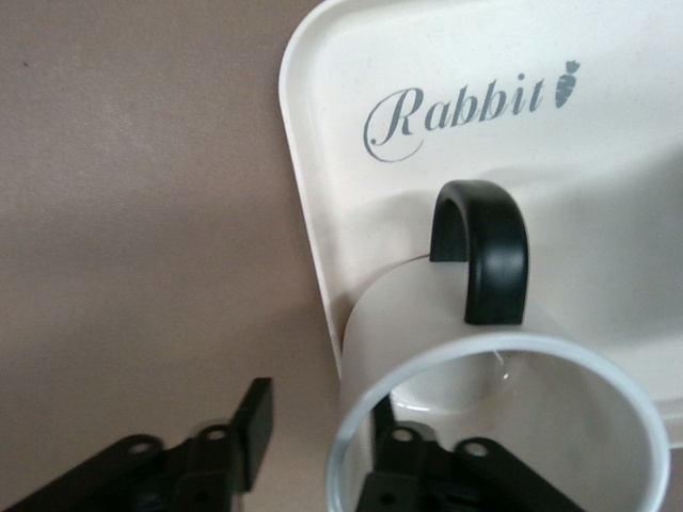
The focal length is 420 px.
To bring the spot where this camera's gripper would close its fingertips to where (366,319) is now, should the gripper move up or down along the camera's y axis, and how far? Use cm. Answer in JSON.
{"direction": "up", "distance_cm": 4.0}

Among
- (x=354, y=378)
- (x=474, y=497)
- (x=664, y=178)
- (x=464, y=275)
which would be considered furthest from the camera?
(x=664, y=178)

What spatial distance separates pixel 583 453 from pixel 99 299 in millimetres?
213

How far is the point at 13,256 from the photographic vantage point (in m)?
0.193

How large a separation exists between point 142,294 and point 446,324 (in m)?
0.148

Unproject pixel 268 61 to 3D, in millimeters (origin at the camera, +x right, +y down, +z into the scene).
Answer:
(-31, -80, 165)

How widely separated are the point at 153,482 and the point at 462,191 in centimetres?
11.6

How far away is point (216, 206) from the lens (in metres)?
0.183

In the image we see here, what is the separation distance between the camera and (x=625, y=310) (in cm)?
19.1

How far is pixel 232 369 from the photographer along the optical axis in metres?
0.208

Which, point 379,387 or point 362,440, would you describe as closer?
point 379,387

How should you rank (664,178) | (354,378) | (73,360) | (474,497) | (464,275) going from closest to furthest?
(474,497) < (354,378) < (464,275) < (664,178) < (73,360)

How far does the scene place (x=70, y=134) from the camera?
0.175 m

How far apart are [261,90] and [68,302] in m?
0.138

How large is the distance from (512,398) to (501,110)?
13.0cm

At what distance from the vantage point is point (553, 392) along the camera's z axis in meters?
0.165

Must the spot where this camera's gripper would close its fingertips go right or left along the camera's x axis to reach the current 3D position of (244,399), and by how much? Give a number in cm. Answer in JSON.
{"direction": "left", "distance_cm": 2.4}

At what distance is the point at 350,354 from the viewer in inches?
6.08

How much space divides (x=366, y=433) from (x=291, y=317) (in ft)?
0.238

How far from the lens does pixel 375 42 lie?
15.8 centimetres

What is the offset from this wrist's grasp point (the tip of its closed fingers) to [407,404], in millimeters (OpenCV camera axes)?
(41, 9, 41)

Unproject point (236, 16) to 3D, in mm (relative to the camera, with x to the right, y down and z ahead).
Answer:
(-42, -95, 160)

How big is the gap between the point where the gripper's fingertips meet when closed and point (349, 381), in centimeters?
4.2

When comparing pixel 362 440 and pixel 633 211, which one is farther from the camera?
pixel 633 211

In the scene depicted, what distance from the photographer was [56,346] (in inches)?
8.13

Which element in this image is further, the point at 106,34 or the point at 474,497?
the point at 106,34

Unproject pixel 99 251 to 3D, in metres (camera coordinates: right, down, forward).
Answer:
(-0.114, -0.004, 0.191)
